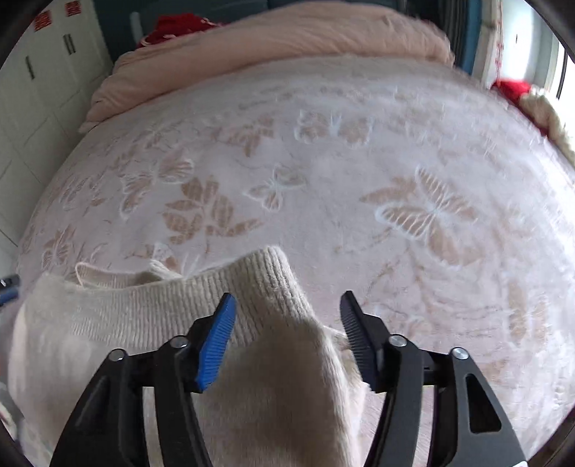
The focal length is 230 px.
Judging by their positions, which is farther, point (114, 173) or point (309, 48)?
point (309, 48)

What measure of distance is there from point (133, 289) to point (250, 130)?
29.1 centimetres

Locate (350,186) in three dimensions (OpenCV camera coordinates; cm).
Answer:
(7.1, -5.4, 24.7)

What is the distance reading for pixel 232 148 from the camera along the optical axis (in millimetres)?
317

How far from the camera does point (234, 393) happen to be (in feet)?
0.43

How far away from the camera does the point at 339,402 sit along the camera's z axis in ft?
0.35

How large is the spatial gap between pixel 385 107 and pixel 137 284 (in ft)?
1.60

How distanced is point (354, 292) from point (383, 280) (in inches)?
1.10

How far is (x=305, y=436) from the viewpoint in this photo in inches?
3.99

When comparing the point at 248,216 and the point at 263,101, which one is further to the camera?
the point at 263,101

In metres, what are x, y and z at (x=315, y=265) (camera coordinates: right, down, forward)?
(0.025, 0.028, 0.197)

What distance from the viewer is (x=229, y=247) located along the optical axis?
0.22 meters

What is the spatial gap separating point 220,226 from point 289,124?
0.21m

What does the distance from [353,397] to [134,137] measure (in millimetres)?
636

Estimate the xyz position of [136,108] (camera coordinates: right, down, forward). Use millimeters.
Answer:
(-549, -463, 595)

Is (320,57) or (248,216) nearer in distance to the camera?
(248,216)

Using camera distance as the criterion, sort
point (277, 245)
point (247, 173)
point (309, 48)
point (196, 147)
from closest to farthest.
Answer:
point (277, 245)
point (247, 173)
point (196, 147)
point (309, 48)

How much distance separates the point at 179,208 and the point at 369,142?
274 mm

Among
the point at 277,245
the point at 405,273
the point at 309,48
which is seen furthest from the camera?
the point at 309,48

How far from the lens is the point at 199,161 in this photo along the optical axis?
31.0 cm

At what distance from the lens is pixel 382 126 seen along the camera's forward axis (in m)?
0.32

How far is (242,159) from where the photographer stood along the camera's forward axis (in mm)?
296

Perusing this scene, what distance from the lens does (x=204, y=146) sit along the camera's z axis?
1.094 ft
